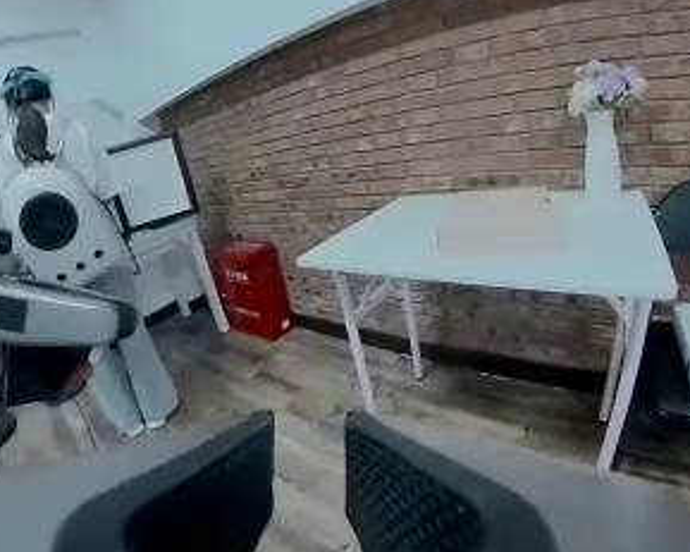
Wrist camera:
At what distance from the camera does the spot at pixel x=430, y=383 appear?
155 centimeters
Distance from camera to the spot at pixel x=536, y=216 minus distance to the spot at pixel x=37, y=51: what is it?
-87 centimeters
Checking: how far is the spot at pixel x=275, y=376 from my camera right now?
180 centimeters
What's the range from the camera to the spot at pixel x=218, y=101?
178 centimeters
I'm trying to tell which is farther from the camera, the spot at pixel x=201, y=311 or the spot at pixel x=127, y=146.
the spot at pixel x=201, y=311
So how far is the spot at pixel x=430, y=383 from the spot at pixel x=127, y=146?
187 centimeters
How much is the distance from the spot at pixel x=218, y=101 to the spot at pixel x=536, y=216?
173 centimeters
